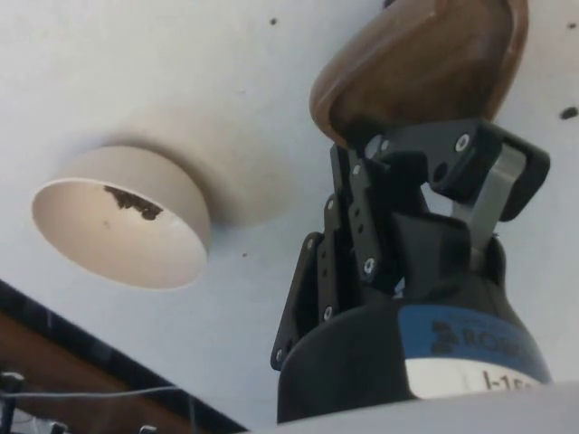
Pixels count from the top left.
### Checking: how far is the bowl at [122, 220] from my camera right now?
0.418 m.

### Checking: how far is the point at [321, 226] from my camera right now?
0.399 m.

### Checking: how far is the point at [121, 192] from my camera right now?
0.404 m.

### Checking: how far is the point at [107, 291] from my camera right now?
0.552 m.

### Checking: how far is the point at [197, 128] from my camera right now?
0.347 m.

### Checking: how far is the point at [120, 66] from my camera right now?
0.321 m.

